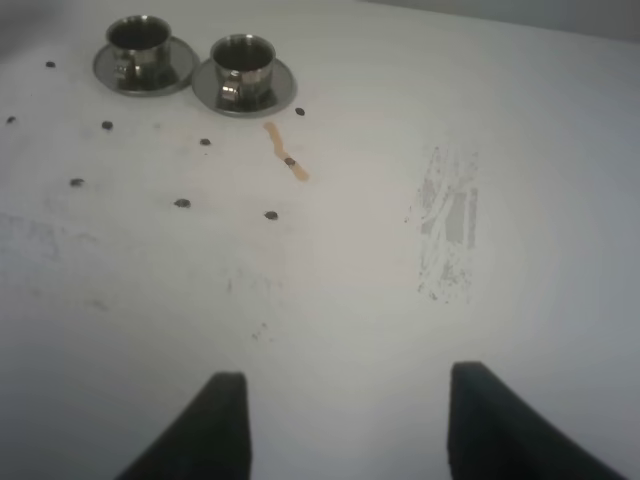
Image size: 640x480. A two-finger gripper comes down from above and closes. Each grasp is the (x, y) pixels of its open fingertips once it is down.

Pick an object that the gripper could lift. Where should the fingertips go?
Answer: [[201, 79], [286, 79]]

